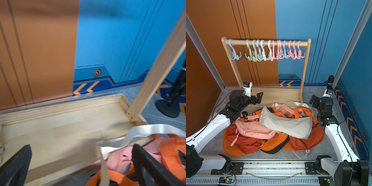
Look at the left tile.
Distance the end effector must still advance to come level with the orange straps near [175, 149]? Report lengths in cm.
About 13.1 cm
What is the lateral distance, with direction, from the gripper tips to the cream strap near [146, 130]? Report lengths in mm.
232 mm to the right
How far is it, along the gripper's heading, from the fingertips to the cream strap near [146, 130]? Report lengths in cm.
About 21.4 cm
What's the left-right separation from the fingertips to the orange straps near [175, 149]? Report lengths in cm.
26.3 cm to the right
